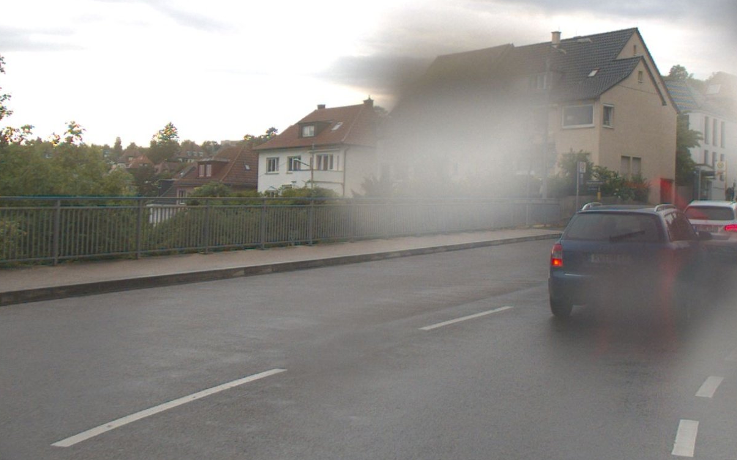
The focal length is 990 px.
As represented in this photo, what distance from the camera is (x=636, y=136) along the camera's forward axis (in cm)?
6435

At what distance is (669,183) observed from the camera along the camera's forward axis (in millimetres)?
71005

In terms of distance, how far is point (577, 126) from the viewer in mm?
63361

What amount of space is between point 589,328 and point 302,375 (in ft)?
15.2

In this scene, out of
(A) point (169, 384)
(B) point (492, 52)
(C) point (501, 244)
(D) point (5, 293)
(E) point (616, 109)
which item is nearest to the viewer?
(A) point (169, 384)

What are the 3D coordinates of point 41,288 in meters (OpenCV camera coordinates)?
(-4.80, 0.82, 14.48)

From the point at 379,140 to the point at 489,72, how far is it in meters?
9.87

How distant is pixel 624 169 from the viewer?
63838 mm

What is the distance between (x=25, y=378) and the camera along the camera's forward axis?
26.3ft

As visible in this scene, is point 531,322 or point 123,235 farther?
point 123,235

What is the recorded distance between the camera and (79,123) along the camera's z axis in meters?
20.7

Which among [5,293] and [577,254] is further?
[5,293]

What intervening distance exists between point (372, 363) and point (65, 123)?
1386 centimetres

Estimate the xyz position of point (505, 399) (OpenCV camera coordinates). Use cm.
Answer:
(106, 125, 770)

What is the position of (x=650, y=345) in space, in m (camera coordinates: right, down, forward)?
(2.97, 1.15, 10.48)

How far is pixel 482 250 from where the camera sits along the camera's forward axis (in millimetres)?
27508

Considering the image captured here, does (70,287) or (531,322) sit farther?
(70,287)

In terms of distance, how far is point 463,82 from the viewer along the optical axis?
7614 centimetres

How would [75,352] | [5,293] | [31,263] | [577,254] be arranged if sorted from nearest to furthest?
[75,352]
[577,254]
[5,293]
[31,263]

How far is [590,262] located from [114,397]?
21.1ft

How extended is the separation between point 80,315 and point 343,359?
477cm

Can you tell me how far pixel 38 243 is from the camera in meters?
20.3

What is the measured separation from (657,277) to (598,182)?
47.9 meters
